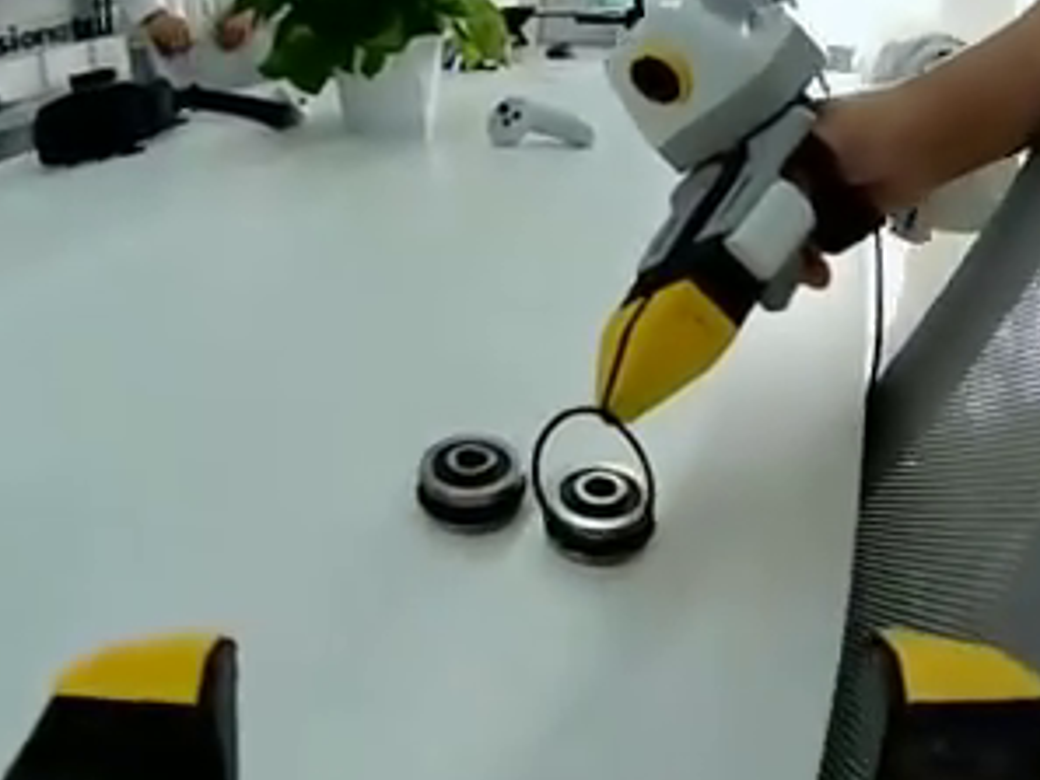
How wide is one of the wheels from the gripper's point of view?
42 mm
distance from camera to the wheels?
279 mm
